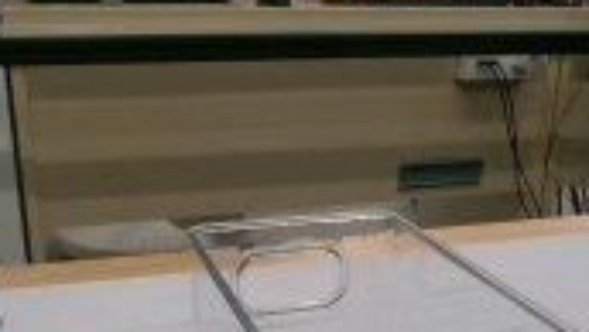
Query: Say the depth of the spot at (299, 5). Measure in feet.
Result: About 5.2 feet from the camera.
Query: How far does the camera sit from the spot at (29, 323)? Measure in feet.
Result: 1.3 feet from the camera.
Query: Check which of the spot at (505, 261) and the spot at (340, 203) is farther from the camera.
Result: The spot at (340, 203) is farther.
Query: Report the depth value at the spot at (381, 316). Measure in feet.
Result: Around 1.2 feet.
Query: what is distance between the spot at (577, 18) and the spot at (381, 316)
Measure in feet.
Result: 4.8 feet or so.
